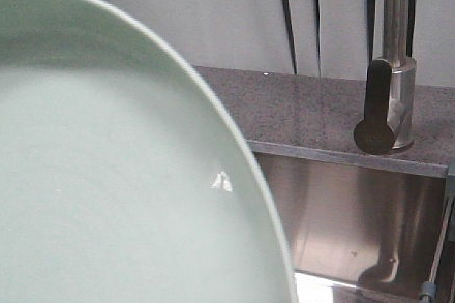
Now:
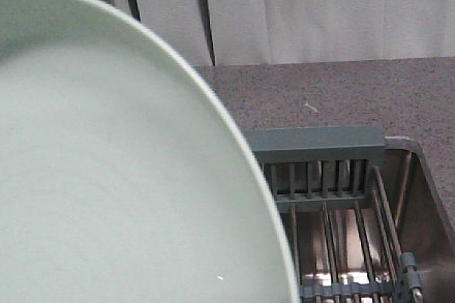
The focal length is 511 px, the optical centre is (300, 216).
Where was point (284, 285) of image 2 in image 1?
moved
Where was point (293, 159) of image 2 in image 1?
out of view
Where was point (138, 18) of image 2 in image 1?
[410, 35]
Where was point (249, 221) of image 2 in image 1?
moved
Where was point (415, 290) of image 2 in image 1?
out of view
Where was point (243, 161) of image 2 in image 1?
moved
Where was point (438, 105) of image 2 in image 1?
out of view
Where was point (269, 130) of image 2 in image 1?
out of view
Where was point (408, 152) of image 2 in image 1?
out of view
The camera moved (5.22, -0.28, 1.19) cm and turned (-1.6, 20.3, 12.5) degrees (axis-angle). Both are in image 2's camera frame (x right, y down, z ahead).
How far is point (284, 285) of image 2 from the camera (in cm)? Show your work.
Same point in image 1: it moved, so can't triangulate
Estimated depth ~ 13.9 cm
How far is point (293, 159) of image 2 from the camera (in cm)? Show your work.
Same point in image 1: out of view, so can't triangulate
Estimated depth ~ 53.4 cm
